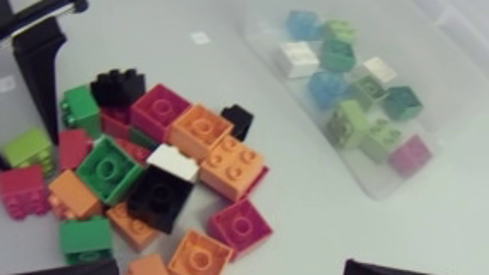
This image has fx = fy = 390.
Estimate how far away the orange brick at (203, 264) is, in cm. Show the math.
Physical size ≈ 3.2 cm
Opposite edges: (176, 249), (219, 273)
Apparent size = √((219 − 176)² + (273 − 249)²) = 49 px
Depth = focal length × physical size / apparent size = 390 × 3.2 / 49 = 25.5 cm
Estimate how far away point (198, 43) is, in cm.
38.6
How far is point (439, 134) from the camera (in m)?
0.237
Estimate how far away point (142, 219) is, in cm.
23.6
